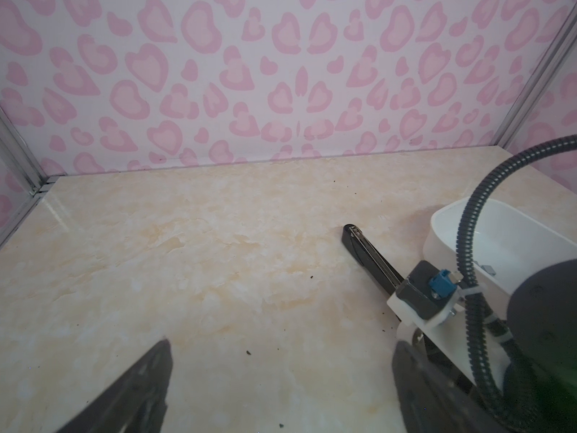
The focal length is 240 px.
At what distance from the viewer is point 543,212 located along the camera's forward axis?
501mm

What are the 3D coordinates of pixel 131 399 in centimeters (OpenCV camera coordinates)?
(-4.6, 5.0, 6.9)

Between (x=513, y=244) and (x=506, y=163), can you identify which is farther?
(x=513, y=244)

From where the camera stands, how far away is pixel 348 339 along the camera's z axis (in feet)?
0.996

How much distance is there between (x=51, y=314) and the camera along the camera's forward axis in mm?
301

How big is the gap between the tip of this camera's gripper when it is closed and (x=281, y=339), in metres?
0.224

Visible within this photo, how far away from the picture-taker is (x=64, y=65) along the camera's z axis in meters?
0.422

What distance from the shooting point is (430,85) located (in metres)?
0.590

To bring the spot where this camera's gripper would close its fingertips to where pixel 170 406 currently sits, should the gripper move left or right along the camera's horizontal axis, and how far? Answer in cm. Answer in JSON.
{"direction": "left", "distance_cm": 11.8}

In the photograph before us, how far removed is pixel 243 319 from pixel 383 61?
55.9 cm

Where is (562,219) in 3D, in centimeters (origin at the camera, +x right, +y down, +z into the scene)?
(53.0, 0.4, 48.9)

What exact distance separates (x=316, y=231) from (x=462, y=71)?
0.520 m

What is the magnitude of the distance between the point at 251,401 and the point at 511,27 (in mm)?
826

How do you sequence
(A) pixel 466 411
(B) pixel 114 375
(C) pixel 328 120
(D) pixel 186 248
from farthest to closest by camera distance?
(C) pixel 328 120 > (D) pixel 186 248 > (B) pixel 114 375 > (A) pixel 466 411

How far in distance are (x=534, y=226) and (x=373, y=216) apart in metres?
0.226

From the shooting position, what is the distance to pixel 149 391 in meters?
0.077

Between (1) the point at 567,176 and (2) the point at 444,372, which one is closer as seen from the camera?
(2) the point at 444,372

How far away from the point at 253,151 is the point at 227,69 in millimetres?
175

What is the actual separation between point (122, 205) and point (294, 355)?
1.324 ft

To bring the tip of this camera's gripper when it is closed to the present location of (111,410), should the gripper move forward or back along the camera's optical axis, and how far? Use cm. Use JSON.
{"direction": "back", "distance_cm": 3.3}

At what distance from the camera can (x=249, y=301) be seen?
0.331 m

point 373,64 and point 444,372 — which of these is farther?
point 373,64

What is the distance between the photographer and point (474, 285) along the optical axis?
0.530ft

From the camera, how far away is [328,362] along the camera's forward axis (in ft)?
0.931

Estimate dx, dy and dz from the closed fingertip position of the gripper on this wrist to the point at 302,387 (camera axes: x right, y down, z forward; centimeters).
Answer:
(1.9, 12.4, 17.1)

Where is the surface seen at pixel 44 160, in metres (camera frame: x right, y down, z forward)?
(-0.539, -0.117, 0.511)

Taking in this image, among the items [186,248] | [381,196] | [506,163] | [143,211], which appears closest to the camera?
[506,163]
